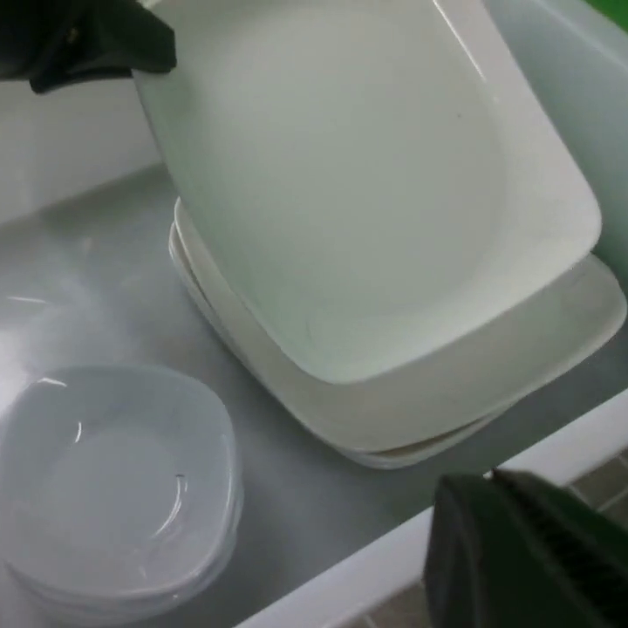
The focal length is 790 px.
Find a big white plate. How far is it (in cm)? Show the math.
Pixel: (386, 194)
Edge pixels: (201, 233), (509, 54)
Size in pixels = √((509 - 201)² + (233 - 54)²) = 356 px
True size ≈ 20.6 cm
Distance from the camera = focal length × true size / size in pixels = 790 × 20.6 / 356 = 45.7 cm
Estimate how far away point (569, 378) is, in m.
0.52
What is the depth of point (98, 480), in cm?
43.4
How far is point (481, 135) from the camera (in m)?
0.45
